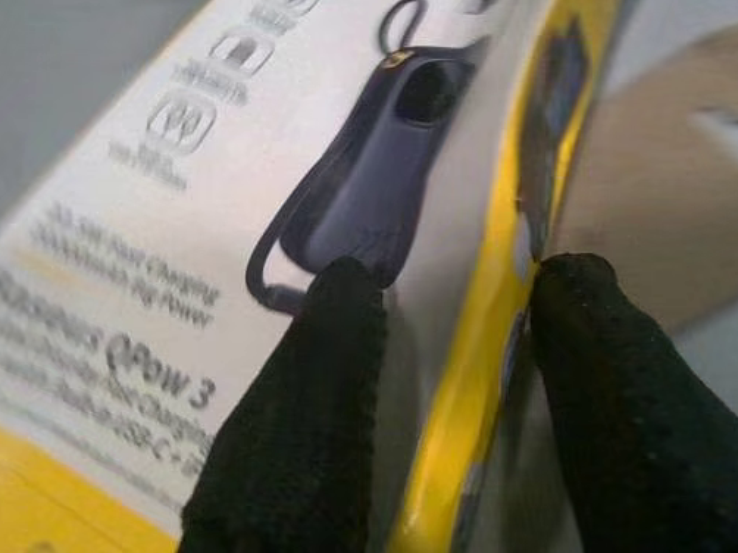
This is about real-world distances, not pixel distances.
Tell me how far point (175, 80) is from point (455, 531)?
0.11 meters

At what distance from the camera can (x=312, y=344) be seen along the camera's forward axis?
0.08 metres

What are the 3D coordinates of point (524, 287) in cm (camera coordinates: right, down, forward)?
(2.4, 0.2, 9.3)

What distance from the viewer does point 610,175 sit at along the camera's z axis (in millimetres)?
120

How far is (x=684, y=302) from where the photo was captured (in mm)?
103

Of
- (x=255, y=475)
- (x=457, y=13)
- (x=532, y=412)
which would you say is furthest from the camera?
(x=457, y=13)

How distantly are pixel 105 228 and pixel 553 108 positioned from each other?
0.299ft

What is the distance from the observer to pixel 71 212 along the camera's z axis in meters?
0.12

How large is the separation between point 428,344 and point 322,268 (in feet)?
0.08

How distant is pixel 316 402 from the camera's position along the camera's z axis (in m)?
0.07

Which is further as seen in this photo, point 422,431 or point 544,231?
point 544,231

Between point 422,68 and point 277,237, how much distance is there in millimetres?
48

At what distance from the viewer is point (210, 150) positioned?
128 mm

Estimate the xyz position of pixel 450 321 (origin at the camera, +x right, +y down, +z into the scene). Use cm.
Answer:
(1.2, 0.7, 8.9)

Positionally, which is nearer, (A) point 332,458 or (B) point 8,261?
(A) point 332,458

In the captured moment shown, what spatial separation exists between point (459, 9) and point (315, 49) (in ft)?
0.11

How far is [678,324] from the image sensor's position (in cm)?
10.1

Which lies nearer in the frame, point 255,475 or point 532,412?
point 255,475

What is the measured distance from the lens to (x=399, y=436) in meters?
0.09

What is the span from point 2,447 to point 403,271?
0.07 metres

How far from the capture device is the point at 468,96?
115mm

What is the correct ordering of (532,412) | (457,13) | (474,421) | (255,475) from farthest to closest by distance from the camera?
(457,13) > (532,412) > (474,421) > (255,475)

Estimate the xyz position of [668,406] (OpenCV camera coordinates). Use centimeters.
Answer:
(3.2, 1.4, 6.2)
